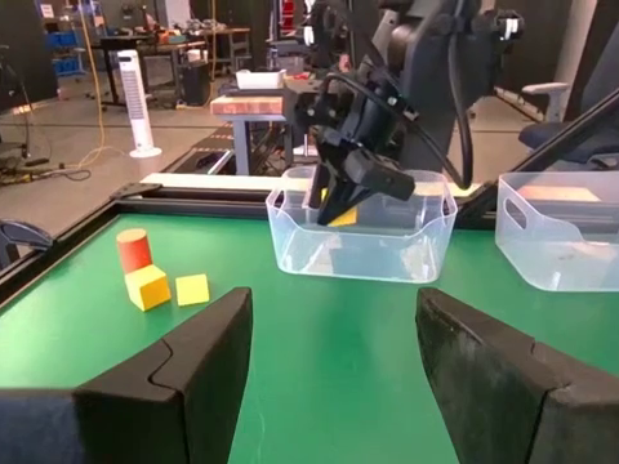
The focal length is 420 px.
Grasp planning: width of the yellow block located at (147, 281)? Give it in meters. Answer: Just about 0.040 m.
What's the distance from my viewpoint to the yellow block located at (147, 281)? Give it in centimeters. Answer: Close to 40.0 cm.
